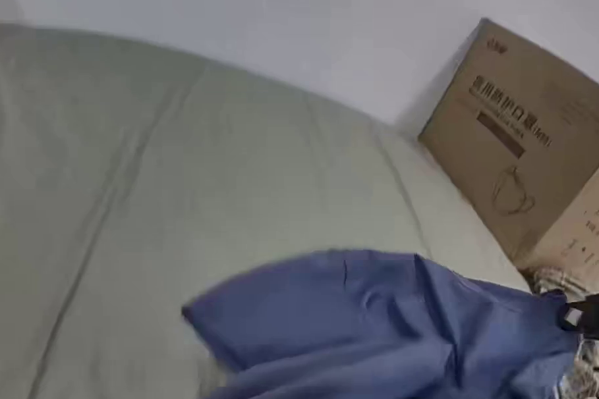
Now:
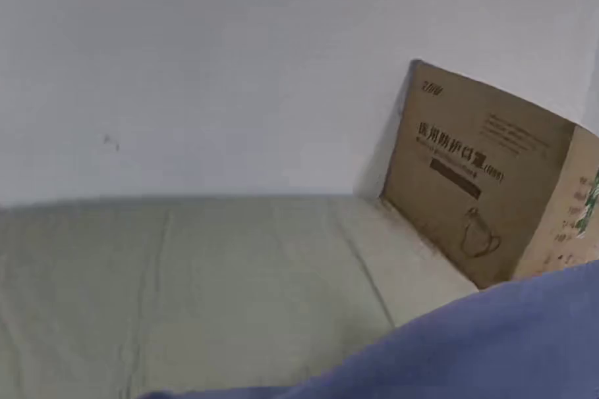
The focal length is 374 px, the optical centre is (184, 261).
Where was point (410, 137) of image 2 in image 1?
[462, 88]
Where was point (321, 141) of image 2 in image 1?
[375, 58]
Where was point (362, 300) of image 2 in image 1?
[390, 197]
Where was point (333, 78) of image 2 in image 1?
[404, 1]
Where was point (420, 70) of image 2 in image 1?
[488, 28]
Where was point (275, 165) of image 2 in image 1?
[323, 64]
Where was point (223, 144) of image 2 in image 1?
[277, 23]
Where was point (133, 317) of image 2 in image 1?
[145, 123]
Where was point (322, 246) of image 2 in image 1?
[356, 144]
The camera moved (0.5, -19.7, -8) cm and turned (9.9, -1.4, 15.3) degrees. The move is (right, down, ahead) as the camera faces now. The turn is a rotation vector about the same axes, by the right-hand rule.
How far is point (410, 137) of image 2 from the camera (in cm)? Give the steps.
In image 1: (462, 88)
Lens distortion: too large to triangulate
Depth by eye ≈ 105.1 cm
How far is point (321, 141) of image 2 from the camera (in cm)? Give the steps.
In image 1: (375, 58)
Lens distortion: too large to triangulate
Depth by eye ≈ 108.8 cm
